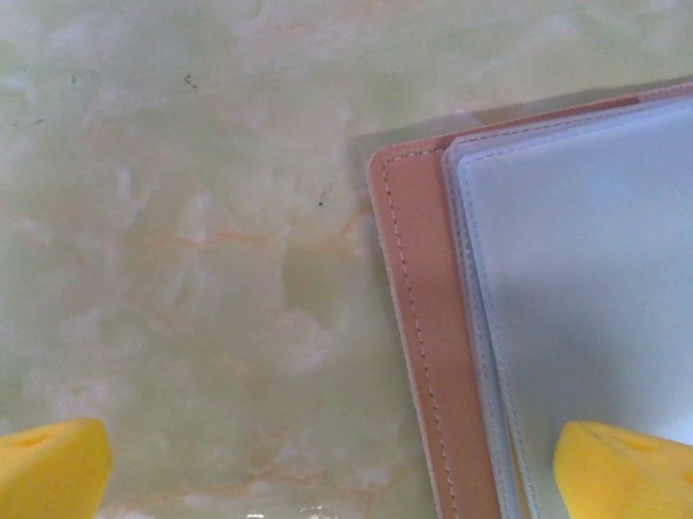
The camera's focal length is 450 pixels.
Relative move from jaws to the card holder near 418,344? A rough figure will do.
right 2 cm / up 1 cm / forward 1 cm
